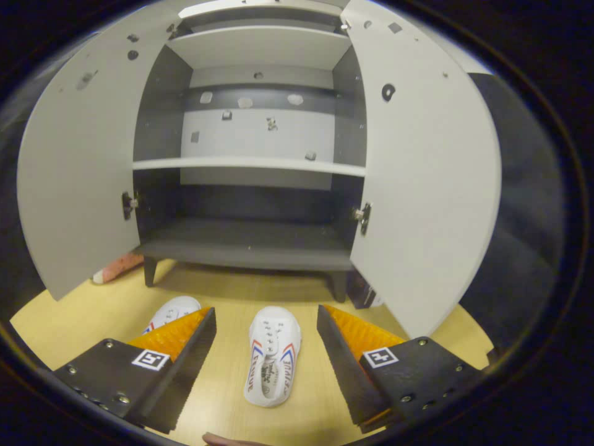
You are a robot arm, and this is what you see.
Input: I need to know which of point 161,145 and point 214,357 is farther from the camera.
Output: Point 161,145, by depth.
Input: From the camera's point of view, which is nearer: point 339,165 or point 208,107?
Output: point 339,165
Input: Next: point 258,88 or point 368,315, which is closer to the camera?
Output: Pretty sure it's point 368,315.
